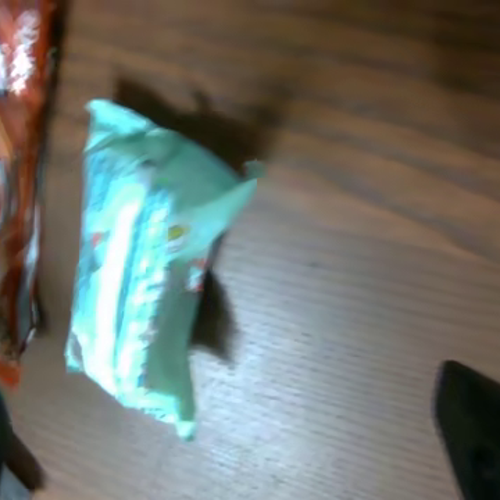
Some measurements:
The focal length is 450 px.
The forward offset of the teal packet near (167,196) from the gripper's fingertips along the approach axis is seventy millimetres.
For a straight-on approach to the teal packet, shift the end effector fourteen millimetres left and twenty-five millimetres up.
